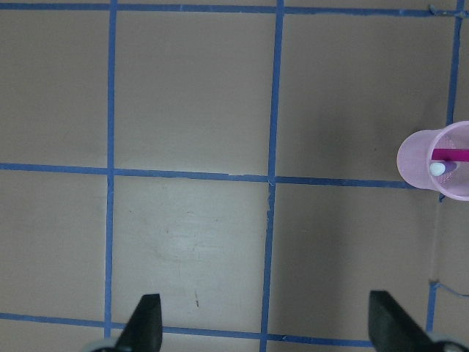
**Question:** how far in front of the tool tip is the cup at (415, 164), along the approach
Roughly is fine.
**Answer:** 27 cm

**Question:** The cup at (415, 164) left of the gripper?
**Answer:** no

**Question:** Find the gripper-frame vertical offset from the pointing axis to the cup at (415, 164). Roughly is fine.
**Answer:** 4 cm up

